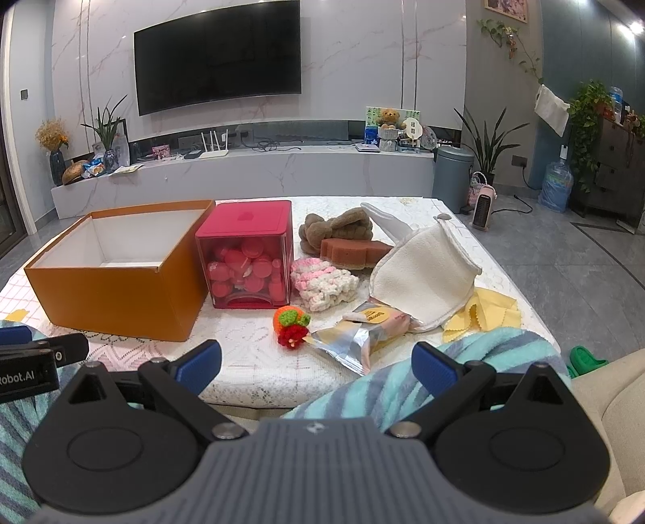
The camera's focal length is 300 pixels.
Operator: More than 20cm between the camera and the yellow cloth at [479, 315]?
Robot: Yep
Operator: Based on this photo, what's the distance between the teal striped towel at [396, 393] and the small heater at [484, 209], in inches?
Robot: 63.3in
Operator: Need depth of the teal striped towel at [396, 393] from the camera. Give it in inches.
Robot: 7.9in
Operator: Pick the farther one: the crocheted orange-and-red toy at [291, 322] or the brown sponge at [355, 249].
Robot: The brown sponge
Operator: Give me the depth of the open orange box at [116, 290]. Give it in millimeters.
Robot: 315mm
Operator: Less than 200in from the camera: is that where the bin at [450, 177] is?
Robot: Yep
